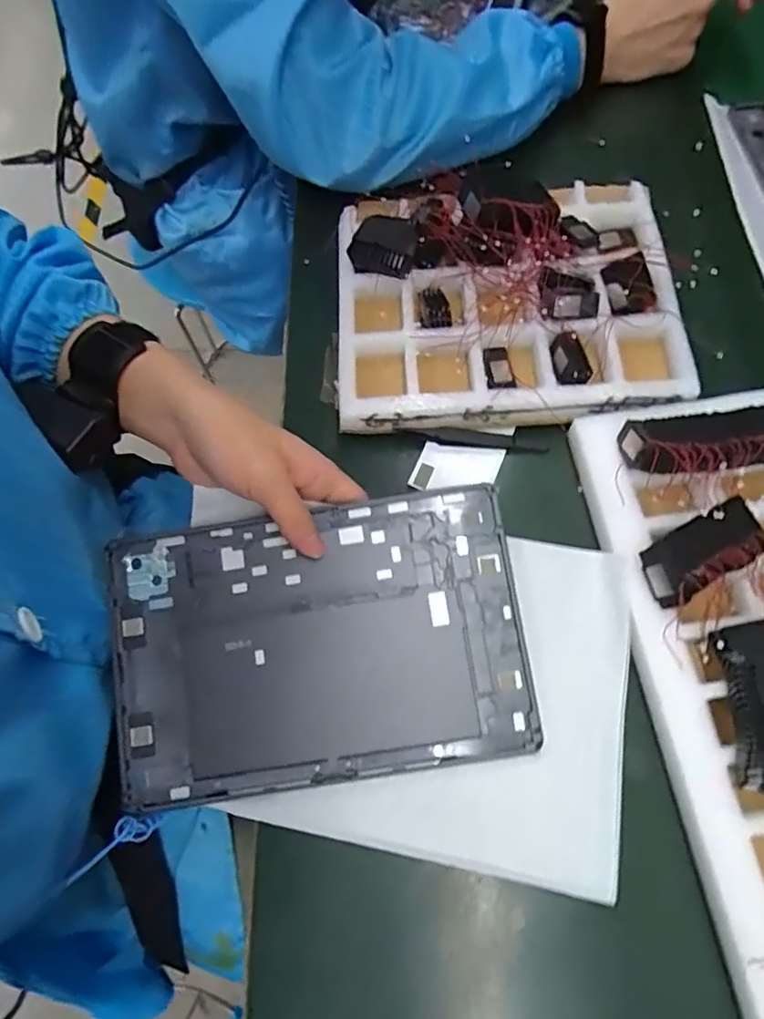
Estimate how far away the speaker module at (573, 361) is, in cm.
41.0
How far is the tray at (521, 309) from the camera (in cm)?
43.1
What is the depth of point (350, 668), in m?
0.348
